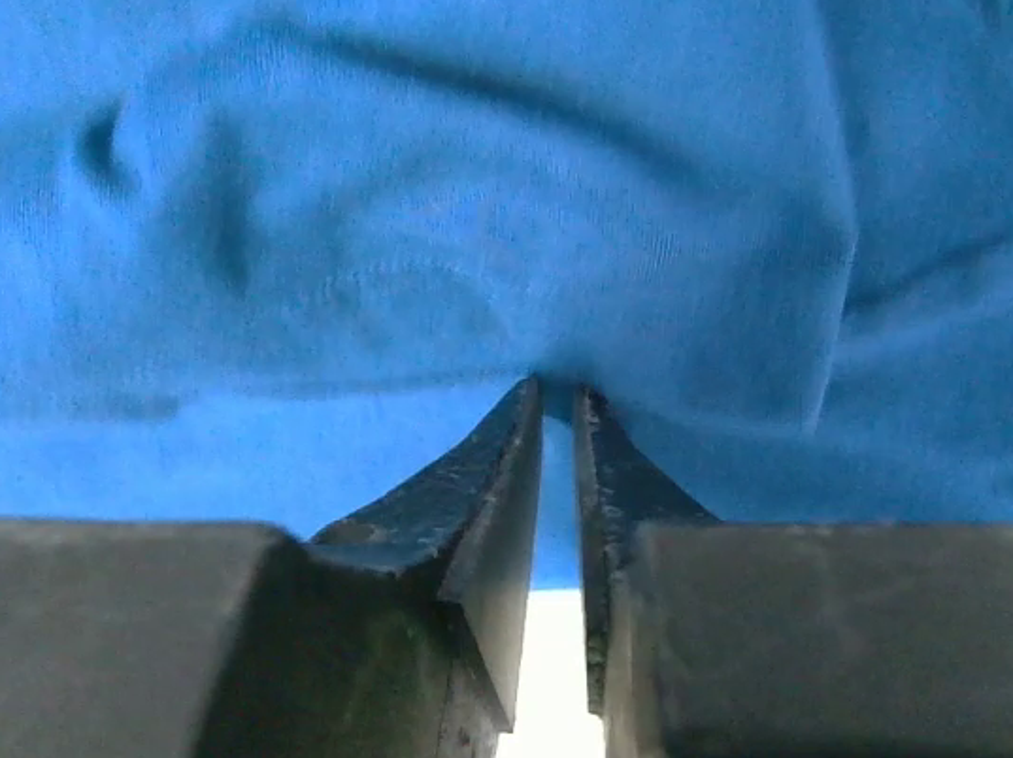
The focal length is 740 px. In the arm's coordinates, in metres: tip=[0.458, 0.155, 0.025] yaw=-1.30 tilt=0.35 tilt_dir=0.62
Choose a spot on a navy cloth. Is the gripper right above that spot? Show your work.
Navy cloth: pixel (770, 149)
Spot straight below the gripper: (556, 397)
Gap right in the image: about 0.037 m
Gap up in the image: about 0.053 m
Image right, in the arm's axes = (cos(yaw), sin(yaw)) = (cos(-1.30), sin(-1.30)) = (0.267, -0.964)
Image up, in the arm's axes = (-sin(yaw), cos(yaw)) = (0.964, 0.267)
Move = gap right * image right + gap up * image up = 0.037 * (0.267, -0.964) + 0.053 * (0.964, 0.267) = (0.061, -0.022) m
Goal = tip + move = (0.458, 0.155) + (0.061, -0.022) = (0.519, 0.133) m
Length of the move = sqrt(0.061^2 + (-0.022)^2) = 0.065 m
Lined up (within 0.02 m)? 0.065 >= 0.02, so no
